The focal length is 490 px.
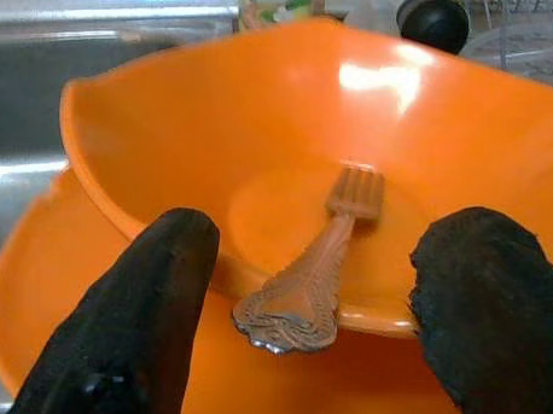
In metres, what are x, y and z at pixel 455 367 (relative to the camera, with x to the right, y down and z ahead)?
(0.029, 0.026, 0.080)

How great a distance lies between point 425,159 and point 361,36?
0.243 ft

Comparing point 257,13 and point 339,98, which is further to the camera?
point 257,13

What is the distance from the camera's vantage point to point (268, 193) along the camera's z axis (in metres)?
0.227

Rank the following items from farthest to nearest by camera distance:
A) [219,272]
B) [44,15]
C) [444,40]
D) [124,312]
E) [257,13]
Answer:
[44,15] → [257,13] → [444,40] → [219,272] → [124,312]

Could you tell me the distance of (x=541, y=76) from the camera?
0.334 metres

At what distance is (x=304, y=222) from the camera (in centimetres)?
21.2

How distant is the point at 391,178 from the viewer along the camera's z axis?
23.3 cm

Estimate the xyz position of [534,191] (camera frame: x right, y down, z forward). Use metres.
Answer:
(0.097, -0.006, 0.182)

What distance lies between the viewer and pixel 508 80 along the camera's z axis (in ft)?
0.691

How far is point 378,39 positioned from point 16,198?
42.2cm

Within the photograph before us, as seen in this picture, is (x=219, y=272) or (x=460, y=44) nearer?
(x=219, y=272)

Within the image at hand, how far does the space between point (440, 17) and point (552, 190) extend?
0.192 metres

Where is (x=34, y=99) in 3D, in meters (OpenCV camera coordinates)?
(-0.251, -0.111, 0.498)

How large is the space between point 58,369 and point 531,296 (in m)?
0.064

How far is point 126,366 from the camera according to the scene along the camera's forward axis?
6.2 centimetres

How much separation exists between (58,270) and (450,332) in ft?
0.481

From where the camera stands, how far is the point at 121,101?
7.78 inches

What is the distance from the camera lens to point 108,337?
2.55 inches

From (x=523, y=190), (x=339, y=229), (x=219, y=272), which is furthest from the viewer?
(x=523, y=190)

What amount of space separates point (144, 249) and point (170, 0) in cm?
49.6

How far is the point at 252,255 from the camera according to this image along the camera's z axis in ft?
0.649

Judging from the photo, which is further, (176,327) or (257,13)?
(257,13)
